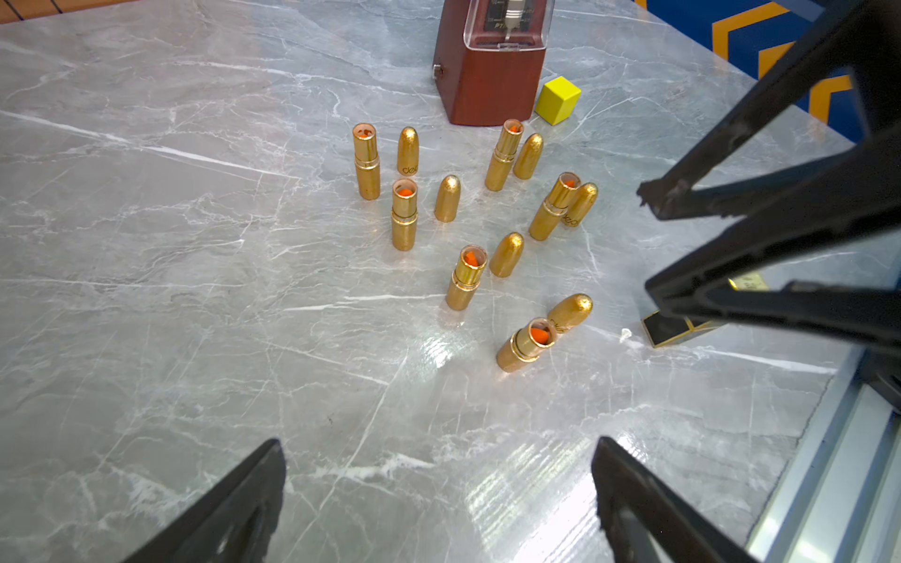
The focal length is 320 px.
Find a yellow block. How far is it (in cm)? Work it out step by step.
Position in the image: (558, 98)
Endpoints: (542, 90), (572, 111)
Apparent size = √((572 − 542)² + (111 − 90)²) = 37 px
Actual size ≈ 3.9 cm
Depth = focal length × actual size / apparent size = 320 × 3.9 / 37 = 33.7 cm
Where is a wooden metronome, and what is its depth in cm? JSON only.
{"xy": [492, 34], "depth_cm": 27.7}
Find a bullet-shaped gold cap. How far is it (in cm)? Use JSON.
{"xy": [508, 253], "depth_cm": 23.0}
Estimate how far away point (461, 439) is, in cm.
19.7
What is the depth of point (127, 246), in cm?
22.7
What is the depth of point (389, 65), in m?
0.36
